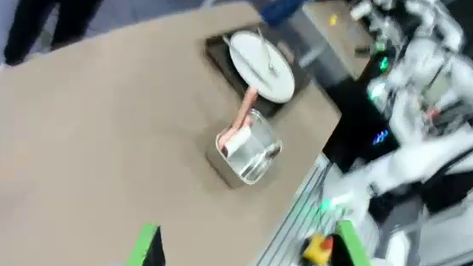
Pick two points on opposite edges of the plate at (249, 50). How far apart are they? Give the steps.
Physical size ≈ 26.4 cm
Edge pixels: (234, 34), (290, 98)
Size in pixels = √((290 − 234)² + (98 − 34)²) = 85 px
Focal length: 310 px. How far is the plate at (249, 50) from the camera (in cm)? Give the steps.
Distance from the camera = focal length × physical size ÷ size in pixels = 310 × 26.4 ÷ 85 = 96.3 cm
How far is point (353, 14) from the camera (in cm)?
265.4
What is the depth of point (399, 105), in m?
2.161
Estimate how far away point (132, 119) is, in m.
0.581
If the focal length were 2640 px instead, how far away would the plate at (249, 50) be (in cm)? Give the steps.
Distance from the camera = focal length × physical size ÷ size in pixels = 2640 × 26.4 ÷ 85 = 820.0 cm
